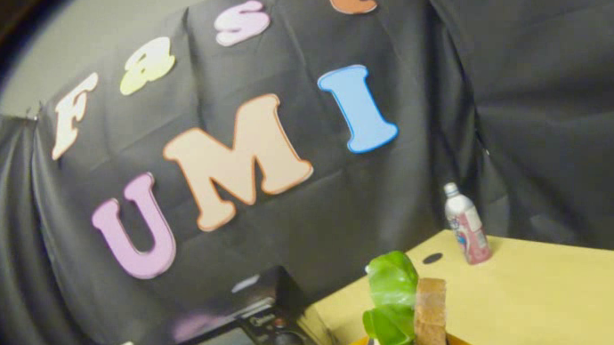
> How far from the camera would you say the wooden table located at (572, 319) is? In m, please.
0.191
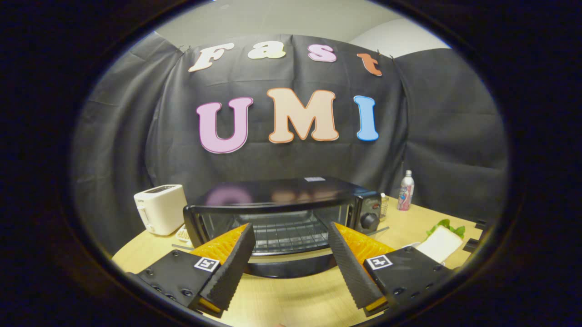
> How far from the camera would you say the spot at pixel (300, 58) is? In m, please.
0.661
